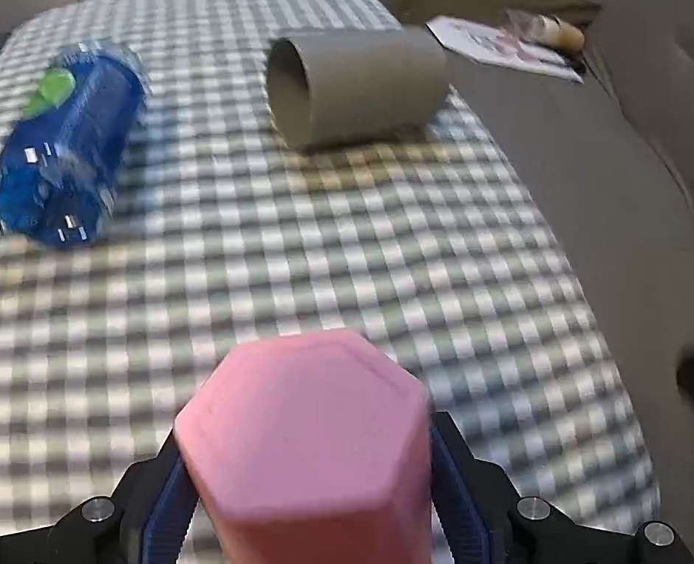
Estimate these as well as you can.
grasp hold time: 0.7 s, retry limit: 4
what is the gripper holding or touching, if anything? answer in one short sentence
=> it's holding a pink hexagonal object between its fingers.
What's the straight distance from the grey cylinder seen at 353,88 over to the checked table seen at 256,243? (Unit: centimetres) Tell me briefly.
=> Straight-line distance, the grey cylinder seen at 353,88 to the checked table seen at 256,243: 9.9 cm.
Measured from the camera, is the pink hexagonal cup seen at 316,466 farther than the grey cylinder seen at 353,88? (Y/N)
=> N
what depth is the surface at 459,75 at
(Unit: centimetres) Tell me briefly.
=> The distance between the lens and the surface at 459,75 is 76.4 cm.
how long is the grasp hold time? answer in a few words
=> 0.7 s
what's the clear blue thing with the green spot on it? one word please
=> bottle
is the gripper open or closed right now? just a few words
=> partly open, around an object
